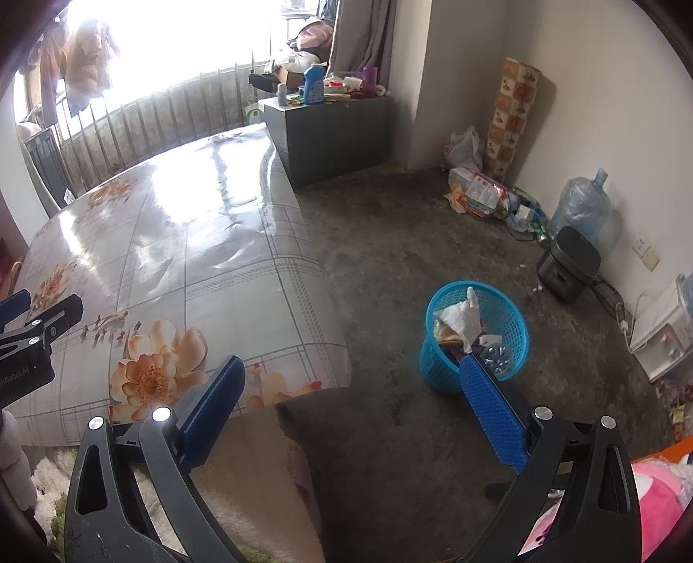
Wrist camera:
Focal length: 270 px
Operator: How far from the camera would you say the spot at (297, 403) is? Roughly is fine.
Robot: approximately 61 centimetres
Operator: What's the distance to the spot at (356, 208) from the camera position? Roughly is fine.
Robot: approximately 110 centimetres
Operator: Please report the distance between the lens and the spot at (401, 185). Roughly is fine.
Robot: approximately 124 centimetres
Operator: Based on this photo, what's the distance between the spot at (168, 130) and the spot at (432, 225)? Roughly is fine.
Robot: approximately 225 centimetres
